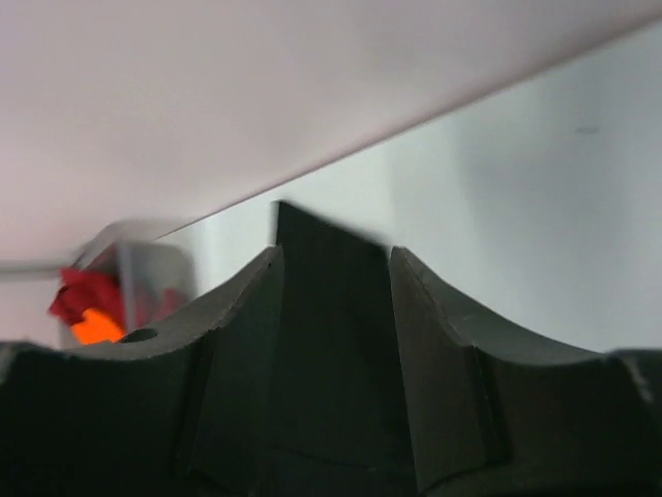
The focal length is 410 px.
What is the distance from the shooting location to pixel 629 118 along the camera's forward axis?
0.199 meters

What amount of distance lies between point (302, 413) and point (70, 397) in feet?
1.063

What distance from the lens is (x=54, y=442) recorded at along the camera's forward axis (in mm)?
41

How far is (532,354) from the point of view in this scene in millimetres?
64

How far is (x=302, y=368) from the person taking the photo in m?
0.348

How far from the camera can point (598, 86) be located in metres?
0.213

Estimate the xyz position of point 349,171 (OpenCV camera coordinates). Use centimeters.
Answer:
(1.8, -6.3, 34.4)

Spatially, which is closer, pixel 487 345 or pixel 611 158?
pixel 487 345

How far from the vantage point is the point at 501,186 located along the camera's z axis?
0.799 feet

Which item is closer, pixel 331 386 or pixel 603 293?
pixel 603 293

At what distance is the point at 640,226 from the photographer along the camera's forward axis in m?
0.189

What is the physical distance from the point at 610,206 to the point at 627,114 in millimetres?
47

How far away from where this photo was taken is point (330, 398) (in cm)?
32.9

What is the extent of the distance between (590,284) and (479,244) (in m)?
0.065

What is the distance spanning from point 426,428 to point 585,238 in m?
0.163

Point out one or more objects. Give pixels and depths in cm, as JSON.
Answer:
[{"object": "black shirt", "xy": [323, 239], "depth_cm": 35.5}]

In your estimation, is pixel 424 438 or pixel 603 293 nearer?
pixel 424 438

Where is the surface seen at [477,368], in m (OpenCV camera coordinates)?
(0.024, 0.020, 0.065)
